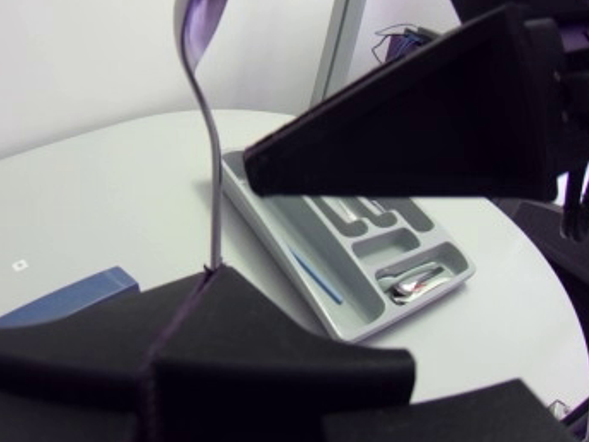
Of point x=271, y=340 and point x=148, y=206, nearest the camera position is point x=271, y=340.
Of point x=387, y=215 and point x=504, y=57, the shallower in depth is point x=504, y=57.
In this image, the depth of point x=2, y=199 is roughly 45.4 centimetres.
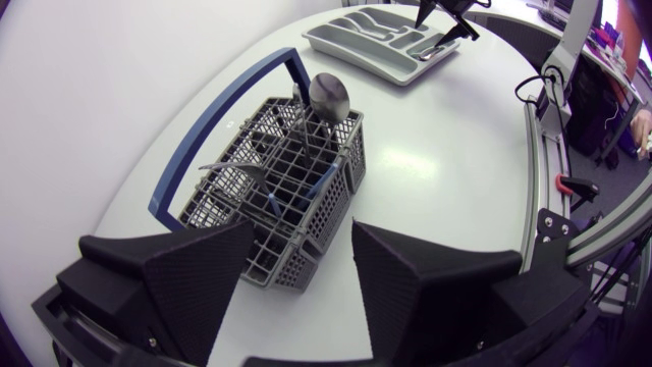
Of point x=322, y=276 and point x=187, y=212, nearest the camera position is point x=187, y=212.
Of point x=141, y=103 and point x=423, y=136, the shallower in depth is point x=423, y=136.
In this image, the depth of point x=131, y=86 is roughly 46.4 centimetres.
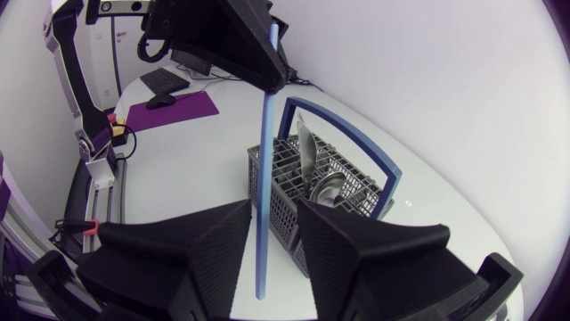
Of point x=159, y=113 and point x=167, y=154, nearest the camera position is point x=167, y=154.
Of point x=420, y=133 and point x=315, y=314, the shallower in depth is point x=315, y=314.
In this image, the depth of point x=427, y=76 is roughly 51.9 centimetres.
